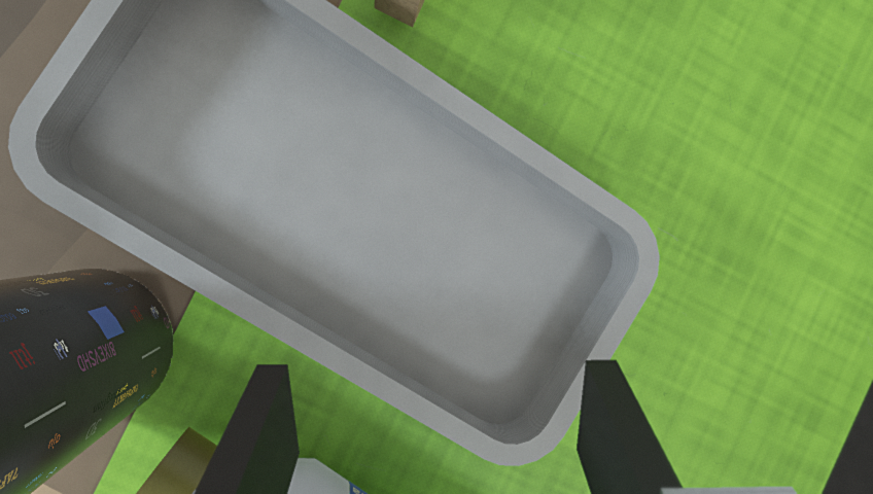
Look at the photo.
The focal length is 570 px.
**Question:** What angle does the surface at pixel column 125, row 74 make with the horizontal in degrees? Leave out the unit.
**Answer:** 0

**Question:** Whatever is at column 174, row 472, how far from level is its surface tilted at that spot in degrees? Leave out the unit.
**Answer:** 34

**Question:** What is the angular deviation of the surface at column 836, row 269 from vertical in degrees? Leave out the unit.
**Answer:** 90

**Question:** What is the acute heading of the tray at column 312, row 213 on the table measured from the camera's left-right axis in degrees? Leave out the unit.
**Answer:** 32

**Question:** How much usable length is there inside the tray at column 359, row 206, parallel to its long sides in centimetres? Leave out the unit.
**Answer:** 19

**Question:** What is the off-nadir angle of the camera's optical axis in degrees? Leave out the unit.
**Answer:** 8

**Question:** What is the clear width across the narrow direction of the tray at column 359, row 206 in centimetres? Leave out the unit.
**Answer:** 9

